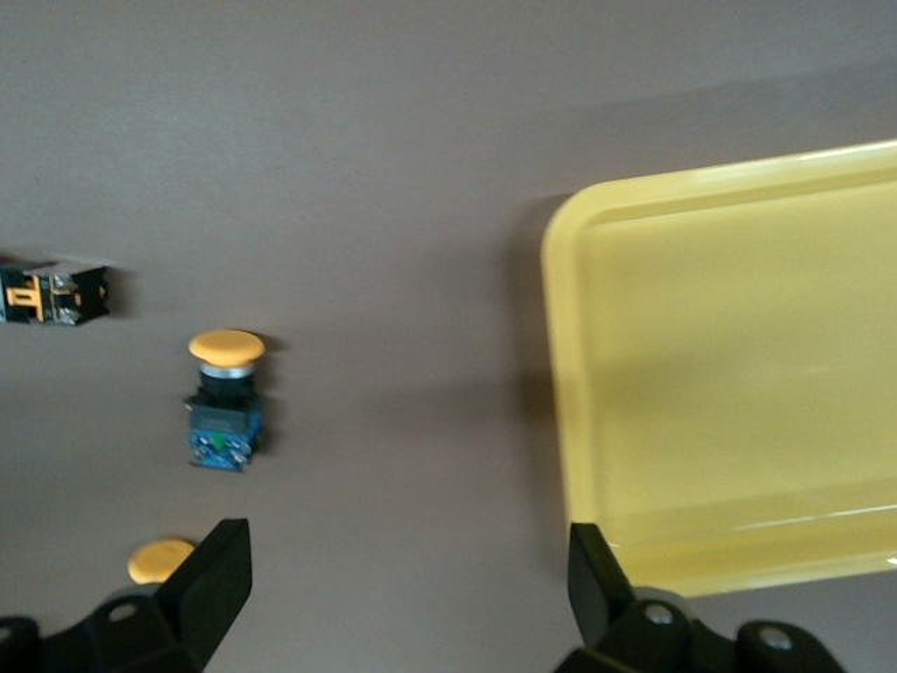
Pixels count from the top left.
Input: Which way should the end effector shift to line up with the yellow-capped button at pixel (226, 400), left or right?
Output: left
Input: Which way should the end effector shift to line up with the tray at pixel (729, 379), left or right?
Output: right
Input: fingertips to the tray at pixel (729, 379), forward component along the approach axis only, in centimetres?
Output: 17.4 centimetres
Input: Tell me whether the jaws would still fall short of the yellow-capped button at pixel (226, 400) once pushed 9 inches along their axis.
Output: no
